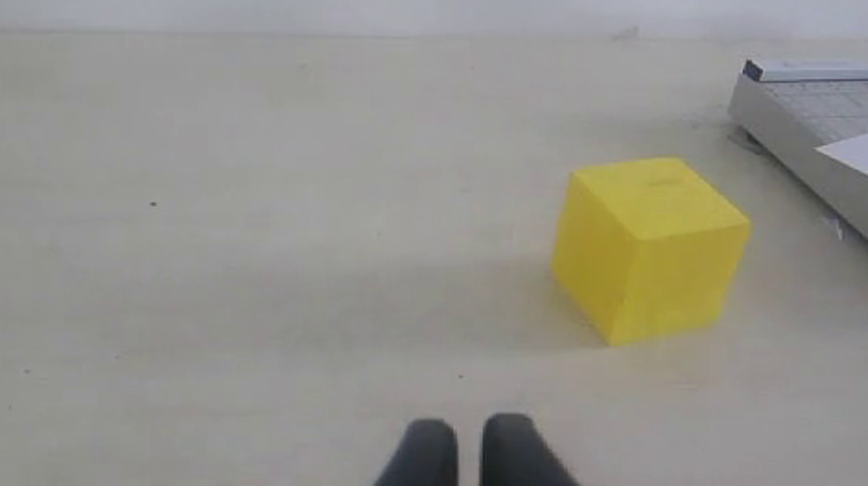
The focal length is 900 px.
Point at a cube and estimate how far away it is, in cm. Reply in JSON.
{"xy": [649, 249], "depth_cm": 37.4}
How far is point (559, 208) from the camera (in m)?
0.492
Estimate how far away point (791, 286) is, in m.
0.459
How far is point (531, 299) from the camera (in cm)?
42.2
